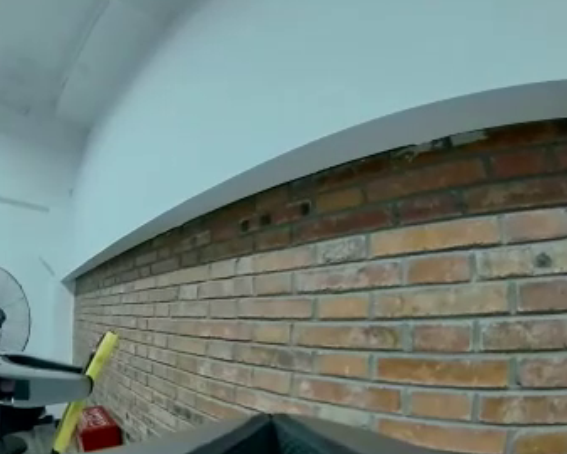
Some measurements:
The extra depth of the surface at (137,158) over the surface at (376,192) is 494 millimeters.
Relative to the camera, the surface at (466,207) sits at a depth of 389 millimeters.
The distance from the surface at (339,229) to the surface at (382,451) is 477 millimeters.
The distance between the camera and the surface at (401,204) comes out to 461 millimeters.
The distance between the camera and the surface at (339,229) comes out to 523 millimeters.
